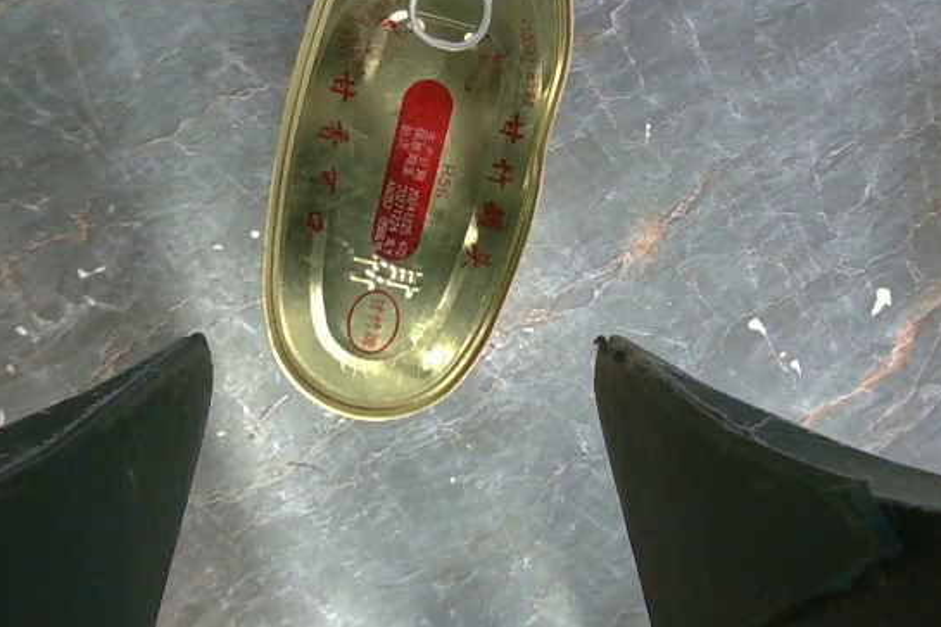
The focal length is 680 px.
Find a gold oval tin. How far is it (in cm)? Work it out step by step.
Pixel: (420, 142)
Opposite edges: (285, 117), (541, 177)
Apparent span = √((541 - 285)² + (177 - 117)²) = 263 px
Real span ≈ 7.1 cm
Distance = focal length · real span / apparent span = 680 · 7.1 / 263 = 18.4 cm
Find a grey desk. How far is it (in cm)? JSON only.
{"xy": [755, 128], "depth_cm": 22.8}
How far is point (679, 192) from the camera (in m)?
0.233
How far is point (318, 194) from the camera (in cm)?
18.7
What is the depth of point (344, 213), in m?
0.189
